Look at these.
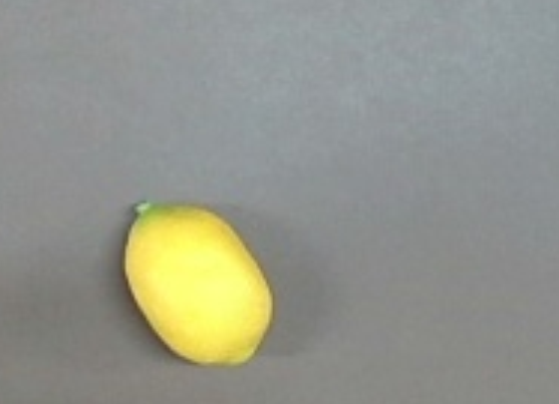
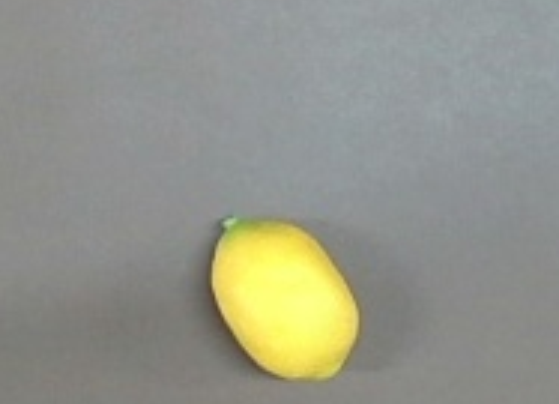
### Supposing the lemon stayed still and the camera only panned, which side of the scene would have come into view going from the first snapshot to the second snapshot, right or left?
Left

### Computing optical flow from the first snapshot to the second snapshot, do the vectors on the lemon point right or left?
Right

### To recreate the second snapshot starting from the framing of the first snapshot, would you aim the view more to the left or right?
Left

